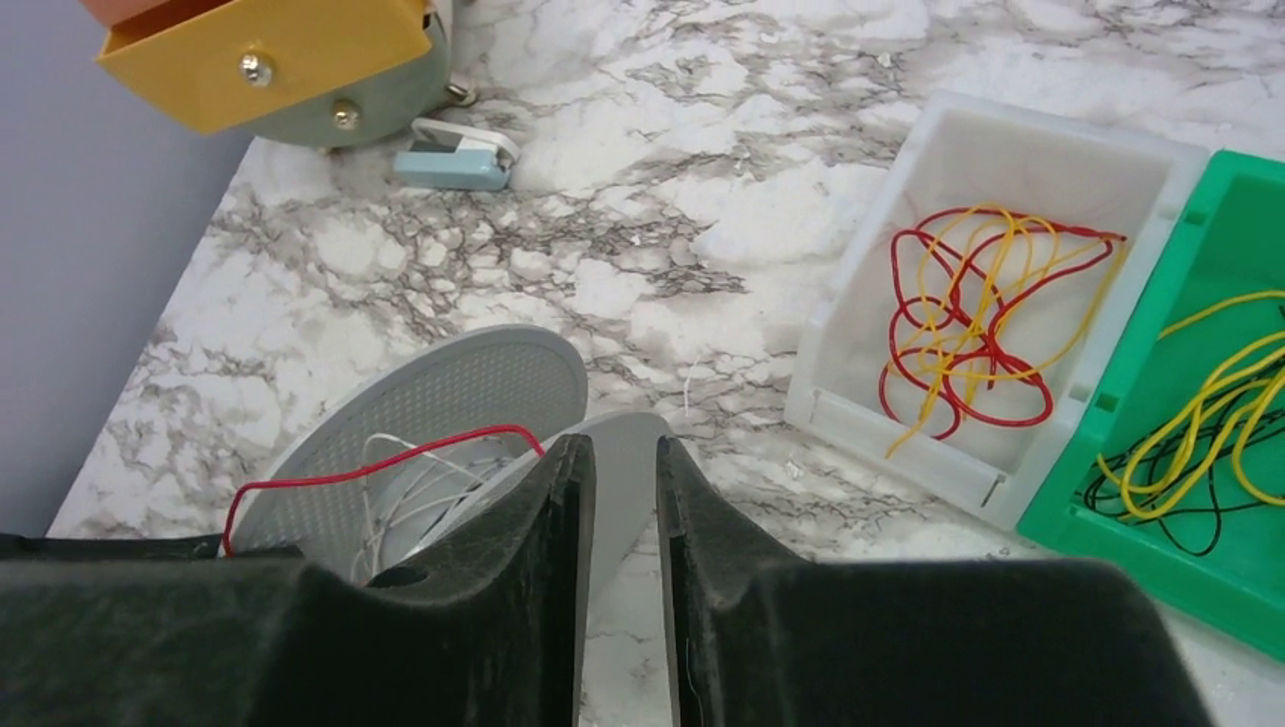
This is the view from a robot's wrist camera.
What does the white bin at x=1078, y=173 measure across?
I'd estimate 11.9 cm.
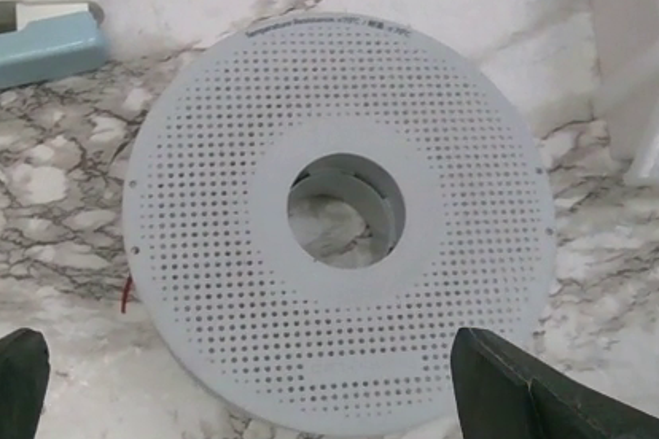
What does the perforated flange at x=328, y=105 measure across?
I'd estimate 19.6 cm.
